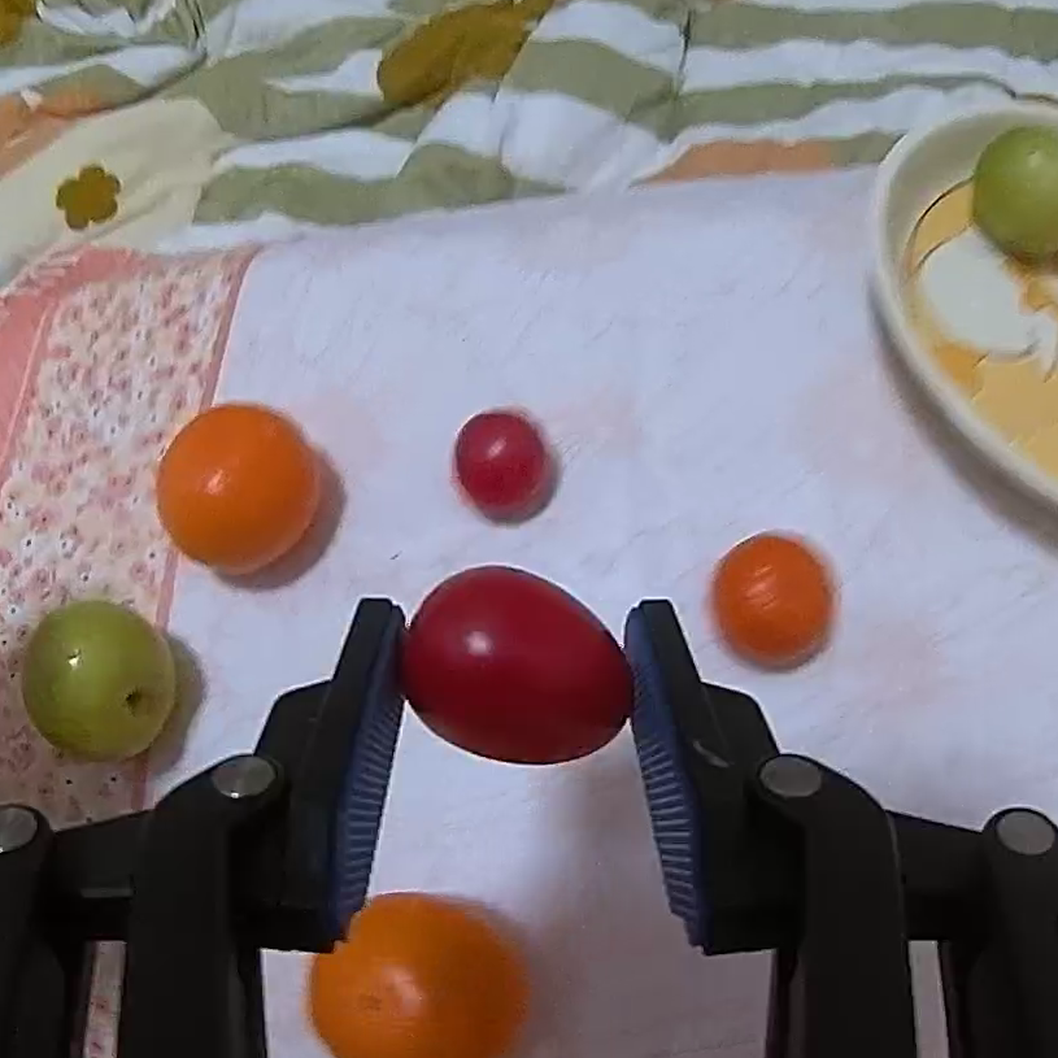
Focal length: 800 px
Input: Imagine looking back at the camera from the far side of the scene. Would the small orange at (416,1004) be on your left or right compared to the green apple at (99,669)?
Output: left
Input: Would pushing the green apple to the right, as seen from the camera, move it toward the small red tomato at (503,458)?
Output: yes
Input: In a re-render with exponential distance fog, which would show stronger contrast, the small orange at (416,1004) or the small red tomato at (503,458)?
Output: the small orange
